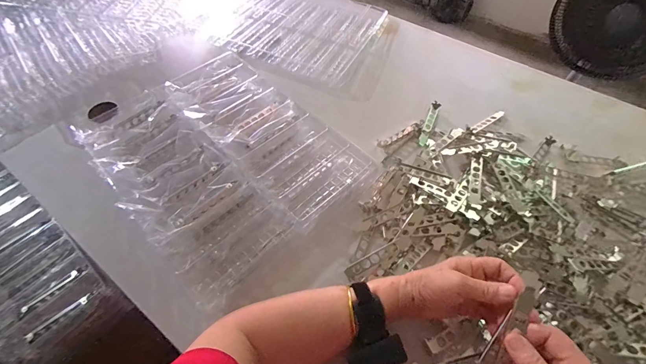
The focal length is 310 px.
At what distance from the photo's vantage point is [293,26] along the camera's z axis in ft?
2.734

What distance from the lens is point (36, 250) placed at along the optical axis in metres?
0.624

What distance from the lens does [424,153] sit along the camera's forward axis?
0.594 m

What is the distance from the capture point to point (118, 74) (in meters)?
0.720

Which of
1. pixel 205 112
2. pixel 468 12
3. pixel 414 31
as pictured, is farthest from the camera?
pixel 468 12

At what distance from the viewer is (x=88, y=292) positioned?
1.919ft

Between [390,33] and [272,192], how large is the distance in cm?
60.6

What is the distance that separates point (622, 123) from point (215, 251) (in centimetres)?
88.8

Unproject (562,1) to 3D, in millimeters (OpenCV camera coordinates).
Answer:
(750, -566, 965)

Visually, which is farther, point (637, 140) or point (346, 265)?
point (637, 140)

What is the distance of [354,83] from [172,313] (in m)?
0.580

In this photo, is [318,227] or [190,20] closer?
[318,227]

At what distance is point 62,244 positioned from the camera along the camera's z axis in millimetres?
624

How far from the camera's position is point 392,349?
38.8cm

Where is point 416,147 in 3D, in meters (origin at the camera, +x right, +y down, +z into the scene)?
(0.188, -0.069, 0.620)

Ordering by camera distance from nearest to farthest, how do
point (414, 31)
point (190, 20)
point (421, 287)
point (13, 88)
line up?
point (421, 287)
point (13, 88)
point (190, 20)
point (414, 31)

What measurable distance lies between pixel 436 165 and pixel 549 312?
0.284 meters

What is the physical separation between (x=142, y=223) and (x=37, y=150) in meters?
0.447

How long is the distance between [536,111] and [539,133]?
0.260ft

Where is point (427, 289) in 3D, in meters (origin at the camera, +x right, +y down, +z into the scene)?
(0.129, 0.132, 0.379)

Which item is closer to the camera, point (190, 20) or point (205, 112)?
point (205, 112)

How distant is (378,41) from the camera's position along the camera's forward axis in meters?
0.824

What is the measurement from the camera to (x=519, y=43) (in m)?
2.199
